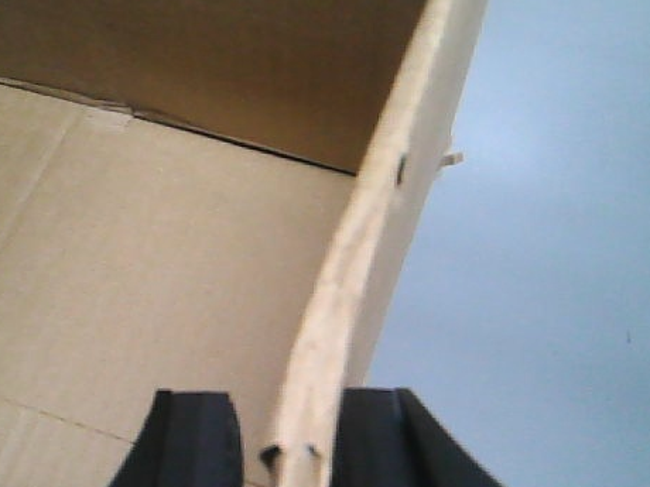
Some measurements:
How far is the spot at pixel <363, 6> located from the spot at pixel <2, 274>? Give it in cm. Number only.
20
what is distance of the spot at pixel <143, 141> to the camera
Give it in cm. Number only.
35
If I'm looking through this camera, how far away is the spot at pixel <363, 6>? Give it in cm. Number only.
24
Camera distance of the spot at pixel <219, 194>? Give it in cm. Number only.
33
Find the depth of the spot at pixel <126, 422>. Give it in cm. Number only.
28
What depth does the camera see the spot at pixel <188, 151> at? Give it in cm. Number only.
34
